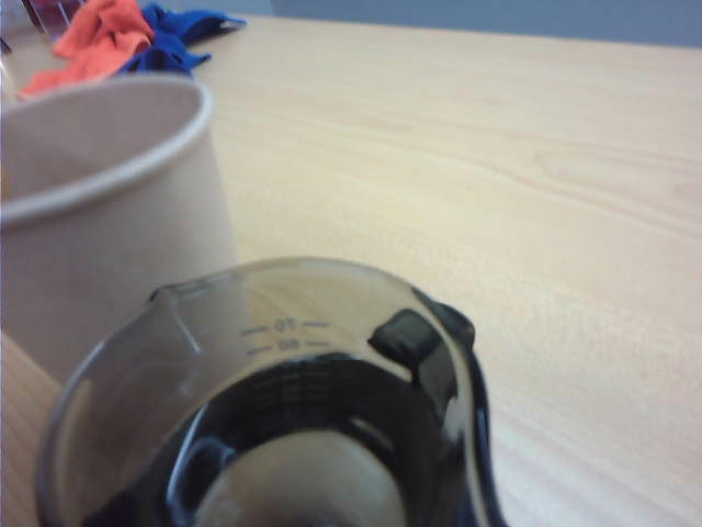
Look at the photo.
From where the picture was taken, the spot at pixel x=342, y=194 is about 26.6 centimetres away.
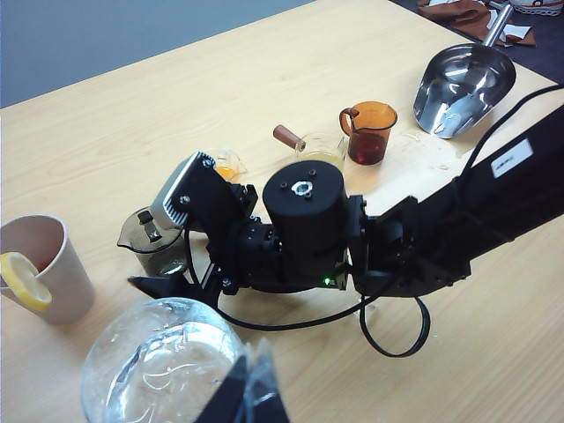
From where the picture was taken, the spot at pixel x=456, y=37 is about 74.6 centimetres away.
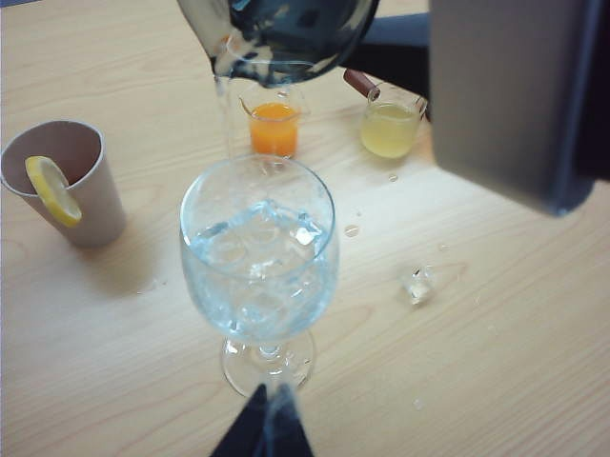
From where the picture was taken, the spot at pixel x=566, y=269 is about 40.9 centimetres away.
